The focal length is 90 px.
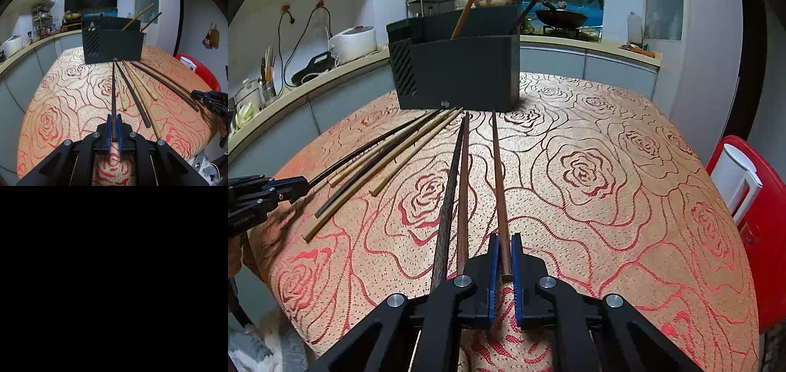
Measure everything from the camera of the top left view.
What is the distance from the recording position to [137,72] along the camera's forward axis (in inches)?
10.18

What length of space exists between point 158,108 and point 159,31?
1.005 m

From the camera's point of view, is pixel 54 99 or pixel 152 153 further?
pixel 54 99

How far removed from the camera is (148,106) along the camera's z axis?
15.6 centimetres

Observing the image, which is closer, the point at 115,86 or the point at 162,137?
the point at 162,137

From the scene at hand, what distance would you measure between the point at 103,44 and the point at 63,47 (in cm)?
100.5

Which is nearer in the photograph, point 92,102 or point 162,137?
point 162,137

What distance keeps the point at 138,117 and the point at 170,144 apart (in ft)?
0.235

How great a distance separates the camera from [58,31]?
0.945m

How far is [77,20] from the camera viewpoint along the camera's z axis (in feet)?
2.793

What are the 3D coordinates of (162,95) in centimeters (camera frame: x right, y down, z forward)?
(11.2, 0.5, 18.8)

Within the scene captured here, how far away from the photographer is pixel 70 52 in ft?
1.395

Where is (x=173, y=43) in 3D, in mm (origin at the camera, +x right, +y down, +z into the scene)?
(738, -616, 840)

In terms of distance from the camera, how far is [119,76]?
237 mm

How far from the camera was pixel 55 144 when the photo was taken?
99mm

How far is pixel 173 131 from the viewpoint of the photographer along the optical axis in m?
0.122

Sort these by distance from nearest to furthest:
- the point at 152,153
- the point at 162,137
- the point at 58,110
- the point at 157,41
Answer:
the point at 152,153 < the point at 162,137 < the point at 58,110 < the point at 157,41

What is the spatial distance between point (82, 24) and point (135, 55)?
21.0 cm

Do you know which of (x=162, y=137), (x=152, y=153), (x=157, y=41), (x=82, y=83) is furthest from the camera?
(x=157, y=41)

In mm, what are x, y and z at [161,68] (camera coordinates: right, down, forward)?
(178, -93, 300)

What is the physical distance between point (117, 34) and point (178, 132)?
0.969 feet

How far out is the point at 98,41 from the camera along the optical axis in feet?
0.812

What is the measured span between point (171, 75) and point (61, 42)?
3.915 feet
